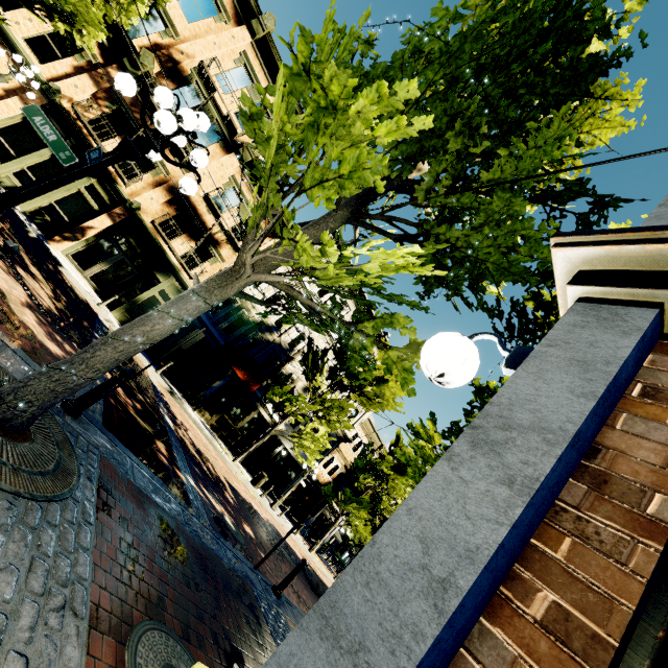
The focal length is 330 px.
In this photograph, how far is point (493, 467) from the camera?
3.64 feet

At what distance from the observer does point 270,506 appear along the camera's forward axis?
1962 cm

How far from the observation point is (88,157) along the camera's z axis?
12.1 feet

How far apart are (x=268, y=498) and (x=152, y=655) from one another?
22402 mm

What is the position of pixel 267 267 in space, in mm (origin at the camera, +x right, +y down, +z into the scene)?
(-792, -792, 3992)

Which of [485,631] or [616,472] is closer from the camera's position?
[485,631]

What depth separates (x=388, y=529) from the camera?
3.57ft

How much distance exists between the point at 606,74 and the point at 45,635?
705cm

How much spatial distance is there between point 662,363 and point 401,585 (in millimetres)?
1313

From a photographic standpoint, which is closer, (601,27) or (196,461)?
(601,27)

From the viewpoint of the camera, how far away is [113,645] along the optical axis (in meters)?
2.40

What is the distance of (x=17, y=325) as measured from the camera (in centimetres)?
538

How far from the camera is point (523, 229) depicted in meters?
4.08

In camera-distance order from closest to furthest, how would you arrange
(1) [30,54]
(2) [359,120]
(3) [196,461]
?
(2) [359,120]
(3) [196,461]
(1) [30,54]

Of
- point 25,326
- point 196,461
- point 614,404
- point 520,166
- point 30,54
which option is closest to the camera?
point 614,404

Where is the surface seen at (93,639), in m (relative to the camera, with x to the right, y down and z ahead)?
(-1.65, 2.10, 2.29)

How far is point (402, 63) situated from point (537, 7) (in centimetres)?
140

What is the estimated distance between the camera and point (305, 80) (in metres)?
2.11

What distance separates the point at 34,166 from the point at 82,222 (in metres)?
2.65

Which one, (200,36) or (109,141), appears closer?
(109,141)

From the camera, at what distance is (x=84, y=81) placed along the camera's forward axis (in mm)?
14625

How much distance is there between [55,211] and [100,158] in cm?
1526

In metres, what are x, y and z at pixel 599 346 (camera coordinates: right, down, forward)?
(1.05, 0.05, 1.32)
